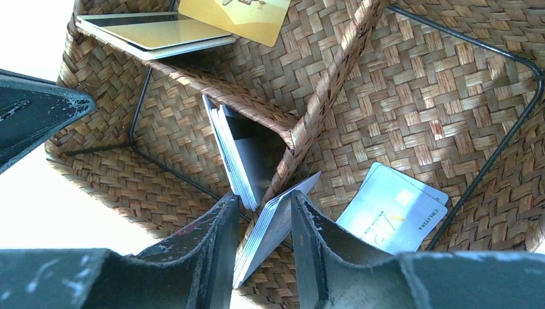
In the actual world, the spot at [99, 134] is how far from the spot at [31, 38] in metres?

0.151

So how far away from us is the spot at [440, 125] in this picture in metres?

0.184

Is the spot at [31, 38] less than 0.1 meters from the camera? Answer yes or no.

No

